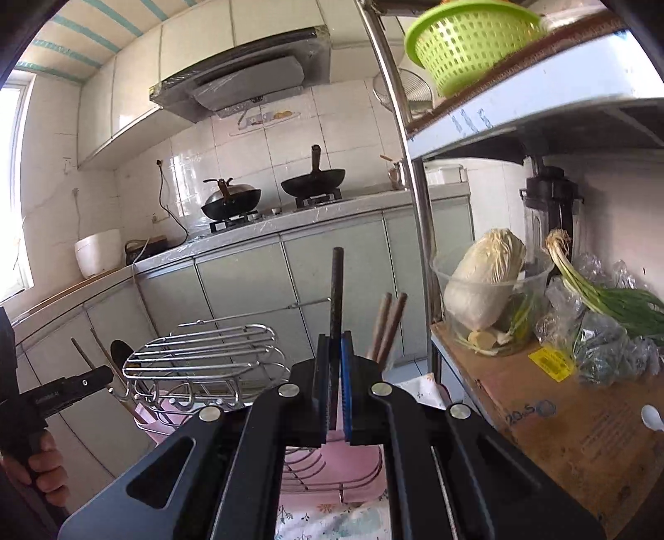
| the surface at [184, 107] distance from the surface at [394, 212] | 1288 mm |
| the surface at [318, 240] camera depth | 948 mm |
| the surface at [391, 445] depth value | 61 mm |
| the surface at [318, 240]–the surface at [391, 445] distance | 908 mm |
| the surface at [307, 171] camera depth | 1402 mm |
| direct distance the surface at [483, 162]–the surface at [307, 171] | 975 mm |
